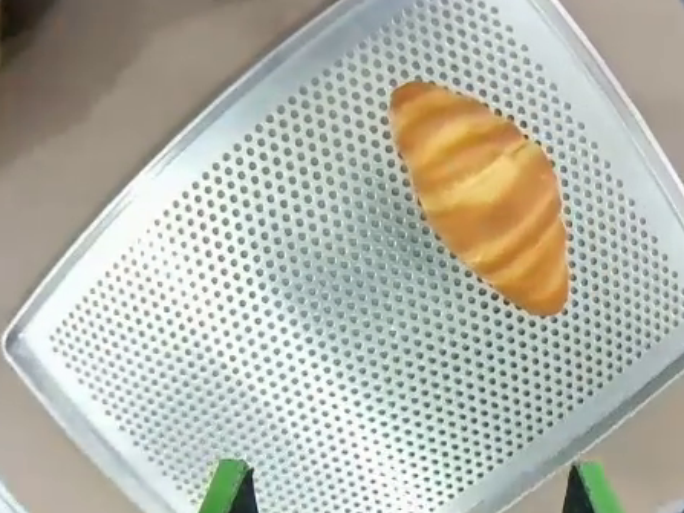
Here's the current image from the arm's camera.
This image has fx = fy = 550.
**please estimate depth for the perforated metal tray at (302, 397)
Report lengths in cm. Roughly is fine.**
Approx. 33 cm

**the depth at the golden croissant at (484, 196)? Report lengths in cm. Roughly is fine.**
Approx. 26 cm

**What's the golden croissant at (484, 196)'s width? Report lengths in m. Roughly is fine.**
Approx. 0.07 m

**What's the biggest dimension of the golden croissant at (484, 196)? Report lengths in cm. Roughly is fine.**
Approx. 13 cm

